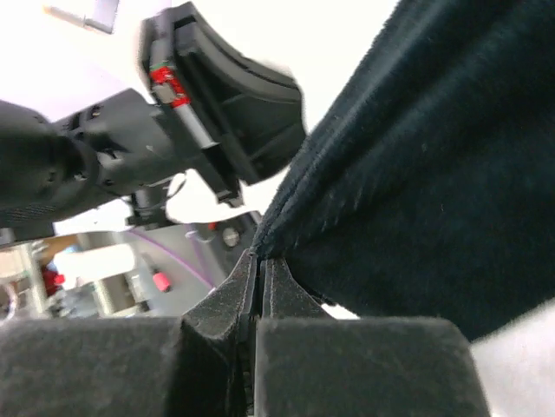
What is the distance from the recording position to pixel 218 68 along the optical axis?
0.162 metres

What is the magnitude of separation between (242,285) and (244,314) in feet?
0.066

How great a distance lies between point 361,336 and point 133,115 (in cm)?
18.4

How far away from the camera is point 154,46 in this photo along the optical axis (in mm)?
160

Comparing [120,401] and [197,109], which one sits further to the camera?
[197,109]

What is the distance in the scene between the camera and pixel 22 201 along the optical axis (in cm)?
15.8

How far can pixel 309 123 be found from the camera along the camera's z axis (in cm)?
21.6

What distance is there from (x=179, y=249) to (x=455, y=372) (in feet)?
2.332

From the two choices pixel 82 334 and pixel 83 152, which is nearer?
pixel 82 334

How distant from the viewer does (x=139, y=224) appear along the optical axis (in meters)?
0.463

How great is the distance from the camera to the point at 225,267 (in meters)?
0.583

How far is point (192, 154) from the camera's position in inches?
7.15

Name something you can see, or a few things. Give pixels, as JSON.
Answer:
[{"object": "pillowcase", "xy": [416, 174]}]

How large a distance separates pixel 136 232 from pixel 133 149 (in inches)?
29.23

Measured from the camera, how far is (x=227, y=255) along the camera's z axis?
0.573m

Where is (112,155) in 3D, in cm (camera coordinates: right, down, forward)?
(-9.3, -3.1, 18.8)

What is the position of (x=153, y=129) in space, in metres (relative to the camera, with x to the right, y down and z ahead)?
(-0.069, -0.044, 0.183)
